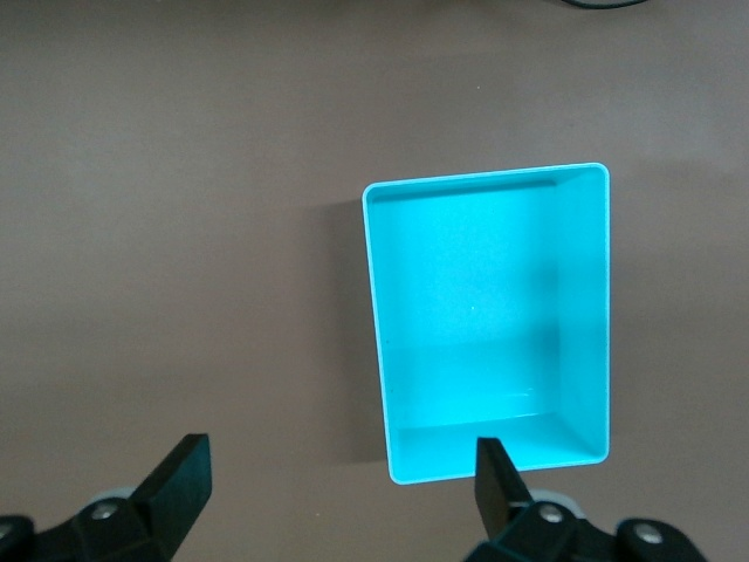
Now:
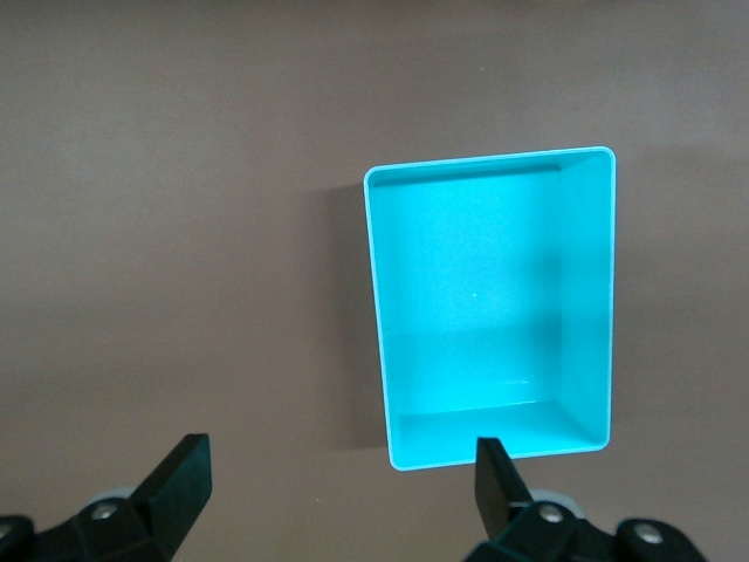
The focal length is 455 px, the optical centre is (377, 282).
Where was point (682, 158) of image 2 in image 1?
[675, 173]
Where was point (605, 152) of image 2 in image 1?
[598, 168]
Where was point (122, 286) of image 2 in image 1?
[124, 301]
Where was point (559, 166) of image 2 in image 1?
[555, 182]
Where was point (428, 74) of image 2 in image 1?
[426, 92]
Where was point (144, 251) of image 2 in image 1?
[146, 266]
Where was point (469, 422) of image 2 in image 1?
[469, 434]
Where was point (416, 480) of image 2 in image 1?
[416, 494]
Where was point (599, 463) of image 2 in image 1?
[600, 475]
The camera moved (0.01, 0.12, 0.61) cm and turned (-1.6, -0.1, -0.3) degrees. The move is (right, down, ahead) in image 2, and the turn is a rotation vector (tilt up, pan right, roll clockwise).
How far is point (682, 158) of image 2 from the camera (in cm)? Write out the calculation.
In image 1: (675, 173)
Lens distortion: small
Corrected for the turn = (675, 173) rotated by (1.6, 0.1, 0.3) degrees = (679, 161)
Disparity in x = 679 - 682 = -3 px, too small to triangulate
Depth: about 52.8 cm
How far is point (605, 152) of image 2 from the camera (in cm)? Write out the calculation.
In image 1: (598, 168)
Lens distortion: small
Corrected for the turn = (598, 168) rotated by (1.6, 0.1, 0.3) degrees = (601, 155)
Disparity in x = 601 - 605 = -4 px, too small to triangulate
Depth: about 42.1 cm
